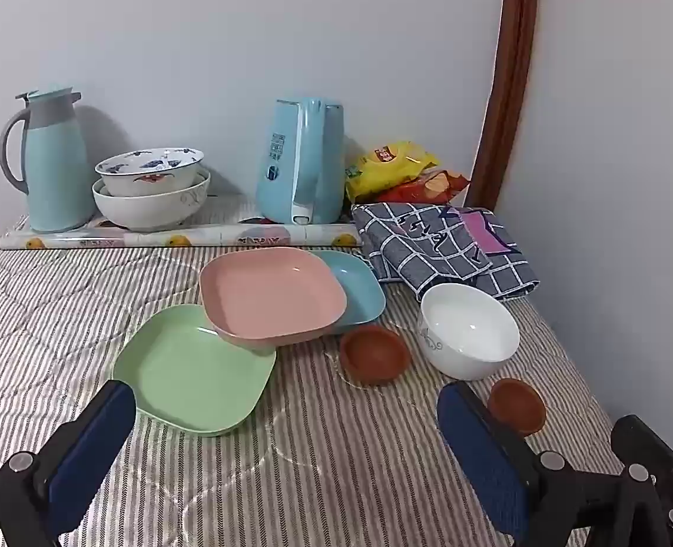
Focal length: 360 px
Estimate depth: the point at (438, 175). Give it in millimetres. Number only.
588

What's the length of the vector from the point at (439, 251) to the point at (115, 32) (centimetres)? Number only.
66.2

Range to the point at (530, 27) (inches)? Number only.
21.2

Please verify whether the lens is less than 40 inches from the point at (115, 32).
yes

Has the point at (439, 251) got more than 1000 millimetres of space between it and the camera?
no

